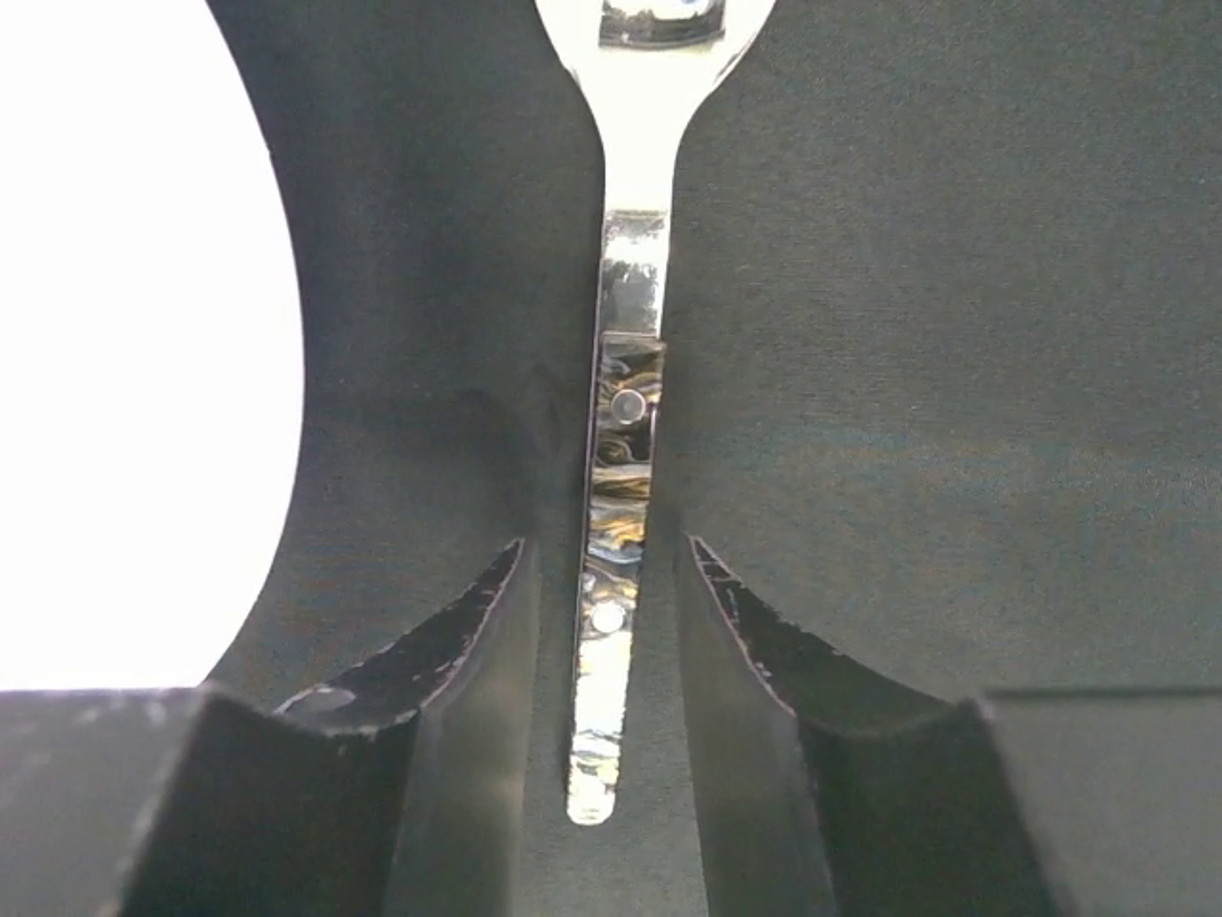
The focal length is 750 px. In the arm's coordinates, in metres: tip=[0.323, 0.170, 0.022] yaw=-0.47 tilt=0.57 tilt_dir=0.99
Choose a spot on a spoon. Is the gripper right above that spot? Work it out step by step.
Spoon: pixel (646, 58)
Going straight down, the gripper lands at: (606, 551)
Offset right in the image ≈ 0.007 m
Offset up in the image ≈ 0.089 m
Image right, in the arm's axes = (cos(yaw), sin(yaw)) = (cos(-0.47), sin(-0.47)) = (0.892, -0.453)
Image up, in the arm's axes = (-sin(yaw), cos(yaw)) = (0.453, 0.892)
Move = offset right × image right + offset up × image up = 0.007 × (0.892, -0.453) + 0.089 × (0.453, 0.892) = (0.047, 0.076) m
New position = tip + move = (0.323, 0.170) + (0.047, 0.076) = (0.370, 0.246) m
Distance to move = √(0.047² + 0.076²) = 0.089 m
Lined up (within 0.02 m)? 0.089 ≥ 0.02, so no
